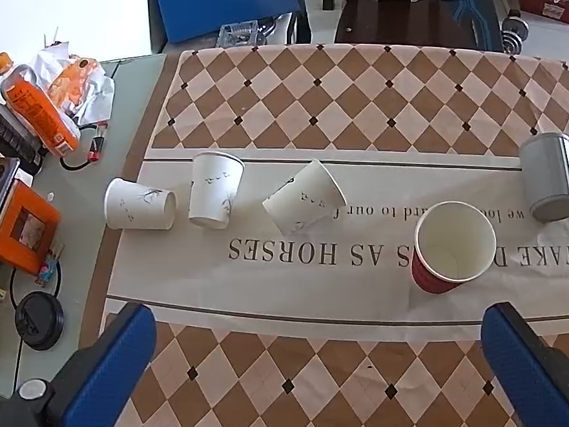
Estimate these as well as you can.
<question>With x set to the orange bottle near <20, 90>'s center column, would img[:, :x] contain the white cup near <311, 196>'s center?</question>
<answer>No.</answer>
<question>Is the list [the red cup near <451, 234>, the white cup near <311, 196>] already sorted by image x from smallest to largest, with x growing rightward?</question>
<answer>No.</answer>
<question>Would swinging the camera right bring the orange bottle near <20, 90> closer to the middle of the image?</question>
<answer>No.</answer>
<question>If the robot collected items in top-down order as shown in the photo, which of the white cup near <311, 196> or the orange bottle near <20, 90> would be collected earlier?</question>
<answer>The orange bottle.</answer>
